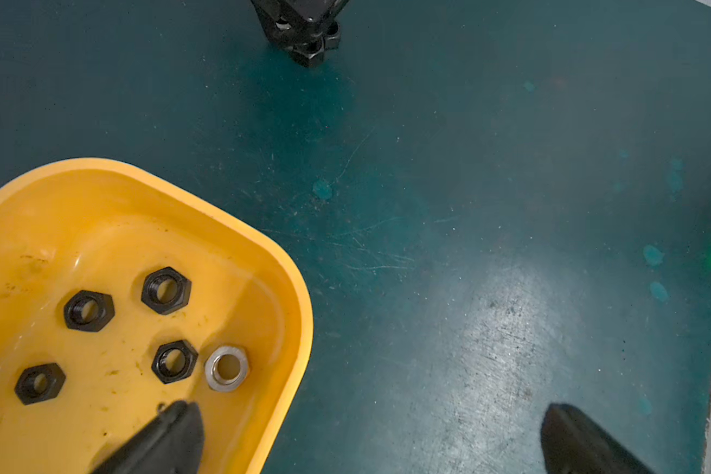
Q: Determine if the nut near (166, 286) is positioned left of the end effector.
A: Yes
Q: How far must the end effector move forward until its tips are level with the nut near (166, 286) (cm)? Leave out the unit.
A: 12.2
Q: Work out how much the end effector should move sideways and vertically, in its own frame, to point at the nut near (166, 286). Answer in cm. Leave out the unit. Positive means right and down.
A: (-12.8, 5.0)
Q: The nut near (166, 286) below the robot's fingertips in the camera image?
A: No
